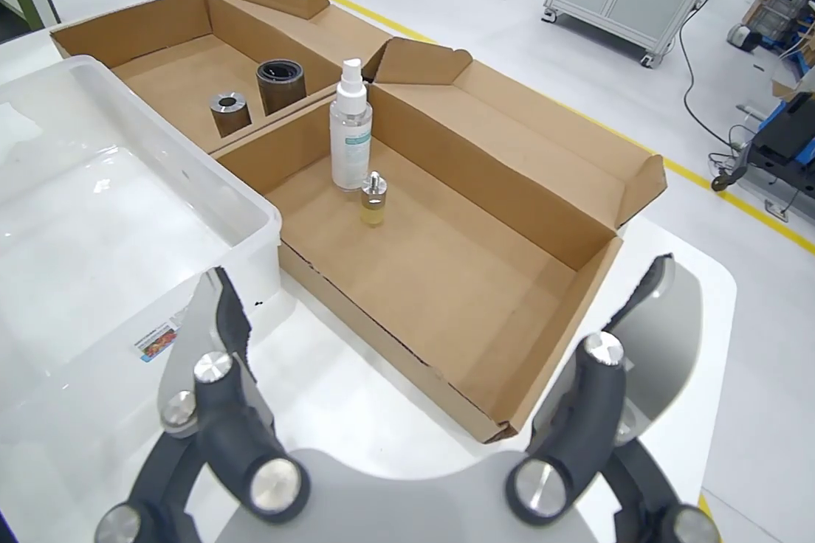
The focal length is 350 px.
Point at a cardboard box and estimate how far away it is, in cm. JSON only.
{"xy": [480, 274], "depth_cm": 36.1}
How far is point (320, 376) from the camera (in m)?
0.283
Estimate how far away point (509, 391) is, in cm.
28.7
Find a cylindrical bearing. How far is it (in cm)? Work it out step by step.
Position in the image: (231, 111)
Endpoints: (214, 118), (247, 107)
Span in the image = √((247 - 214)² + (118 - 107)²) = 35 px
Physical span ≈ 3.7 cm
Depth = focal length · physical span / span in the image = 350 · 3.7 / 35 = 37.0 cm
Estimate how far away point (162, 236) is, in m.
0.334
